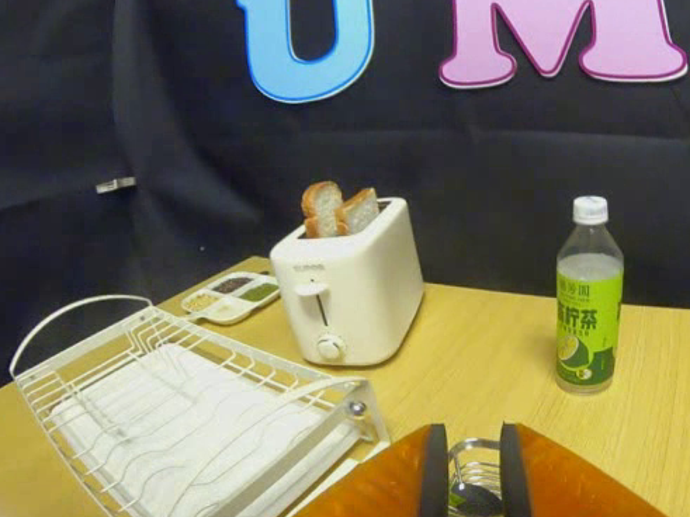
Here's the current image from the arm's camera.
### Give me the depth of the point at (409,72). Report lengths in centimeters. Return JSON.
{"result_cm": 64.5}

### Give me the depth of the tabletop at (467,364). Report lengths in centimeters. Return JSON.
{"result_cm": 49.8}

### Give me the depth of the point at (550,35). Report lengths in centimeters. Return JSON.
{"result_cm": 50.9}

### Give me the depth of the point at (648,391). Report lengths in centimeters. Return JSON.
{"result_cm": 36.1}

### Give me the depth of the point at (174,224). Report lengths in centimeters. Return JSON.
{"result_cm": 110.8}

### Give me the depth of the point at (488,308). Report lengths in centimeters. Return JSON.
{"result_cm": 60.7}

